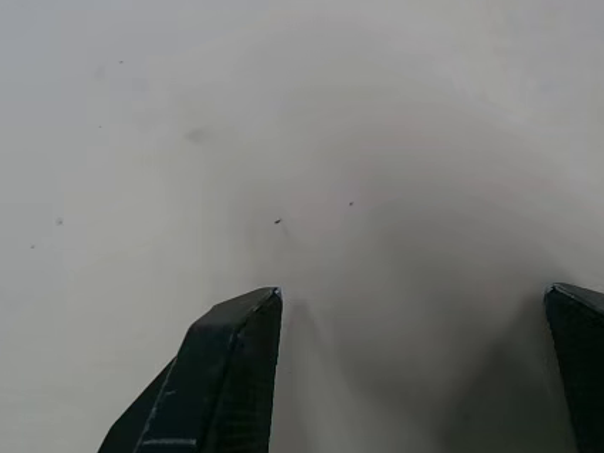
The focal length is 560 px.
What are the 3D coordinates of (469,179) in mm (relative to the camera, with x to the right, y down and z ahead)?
(34, -9, 112)

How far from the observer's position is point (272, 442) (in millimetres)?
99

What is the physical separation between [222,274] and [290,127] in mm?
39

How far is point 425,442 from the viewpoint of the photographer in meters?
0.091

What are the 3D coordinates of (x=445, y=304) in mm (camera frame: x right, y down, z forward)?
(26, 14, 100)

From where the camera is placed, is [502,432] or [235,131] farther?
[235,131]

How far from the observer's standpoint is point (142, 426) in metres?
0.065

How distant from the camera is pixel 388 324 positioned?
10.1 cm

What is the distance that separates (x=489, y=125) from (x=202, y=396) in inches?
3.30

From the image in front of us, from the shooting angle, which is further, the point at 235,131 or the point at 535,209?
the point at 235,131

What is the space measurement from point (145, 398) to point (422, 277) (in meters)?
0.055

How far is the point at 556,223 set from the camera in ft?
0.332

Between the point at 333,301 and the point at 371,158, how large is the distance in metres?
0.034

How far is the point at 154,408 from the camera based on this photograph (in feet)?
0.217

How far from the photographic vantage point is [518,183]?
4.26 inches

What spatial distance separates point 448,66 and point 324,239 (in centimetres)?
5.1

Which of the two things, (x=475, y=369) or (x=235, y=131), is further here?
(x=235, y=131)

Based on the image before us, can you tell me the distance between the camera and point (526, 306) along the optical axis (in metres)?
0.096

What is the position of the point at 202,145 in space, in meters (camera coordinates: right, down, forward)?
(-0.024, -0.019, 0.140)

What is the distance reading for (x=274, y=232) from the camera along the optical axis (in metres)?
0.119

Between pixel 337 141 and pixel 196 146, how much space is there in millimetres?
36
